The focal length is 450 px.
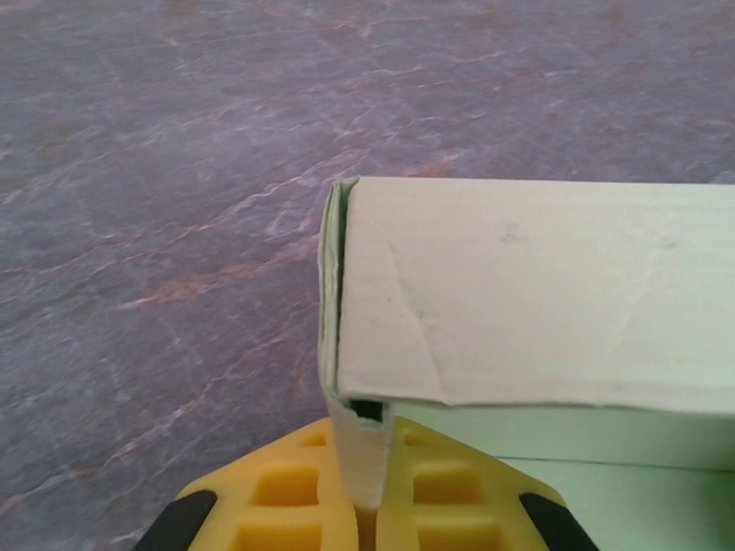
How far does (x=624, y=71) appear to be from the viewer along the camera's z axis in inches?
13.47

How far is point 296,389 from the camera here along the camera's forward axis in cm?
15.4

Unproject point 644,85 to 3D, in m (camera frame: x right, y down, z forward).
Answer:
(0.210, -0.142, 0.331)

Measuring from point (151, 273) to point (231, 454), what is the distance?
0.081 m

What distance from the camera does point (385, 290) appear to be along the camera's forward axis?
6.1cm

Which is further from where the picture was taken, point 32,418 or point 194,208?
point 194,208

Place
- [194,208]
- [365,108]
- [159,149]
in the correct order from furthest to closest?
[365,108] > [159,149] > [194,208]

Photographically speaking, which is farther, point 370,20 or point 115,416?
point 370,20

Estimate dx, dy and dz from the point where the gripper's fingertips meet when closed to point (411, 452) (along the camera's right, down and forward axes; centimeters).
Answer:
(0.7, -0.6, -1.9)

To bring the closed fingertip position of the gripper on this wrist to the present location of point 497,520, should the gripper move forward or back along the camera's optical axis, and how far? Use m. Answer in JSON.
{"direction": "back", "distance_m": 0.037}

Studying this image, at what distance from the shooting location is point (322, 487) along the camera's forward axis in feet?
0.213

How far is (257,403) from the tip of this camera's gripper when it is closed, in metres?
0.067

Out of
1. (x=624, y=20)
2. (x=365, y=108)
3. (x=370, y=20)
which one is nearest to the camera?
(x=365, y=108)

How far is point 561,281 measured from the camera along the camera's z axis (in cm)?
6.2

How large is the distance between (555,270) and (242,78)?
0.266m

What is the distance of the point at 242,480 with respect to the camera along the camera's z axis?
6.6cm

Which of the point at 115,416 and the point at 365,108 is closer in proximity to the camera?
the point at 115,416

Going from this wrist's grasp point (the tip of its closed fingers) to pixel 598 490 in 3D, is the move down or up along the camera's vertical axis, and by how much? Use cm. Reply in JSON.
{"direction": "down", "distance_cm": 3.1}

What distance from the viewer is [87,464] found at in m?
0.132

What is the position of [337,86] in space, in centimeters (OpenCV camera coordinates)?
(-1.6, -11.9, 28.2)

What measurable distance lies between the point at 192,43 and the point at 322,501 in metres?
0.321

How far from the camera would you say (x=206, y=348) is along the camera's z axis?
0.160 meters

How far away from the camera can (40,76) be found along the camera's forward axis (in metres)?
0.256

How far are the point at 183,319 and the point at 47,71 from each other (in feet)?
0.658

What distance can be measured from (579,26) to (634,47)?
0.161 feet

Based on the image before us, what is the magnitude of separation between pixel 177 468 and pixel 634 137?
12.14 inches

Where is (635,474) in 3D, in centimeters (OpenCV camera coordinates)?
(8.6, 6.2, 14.0)
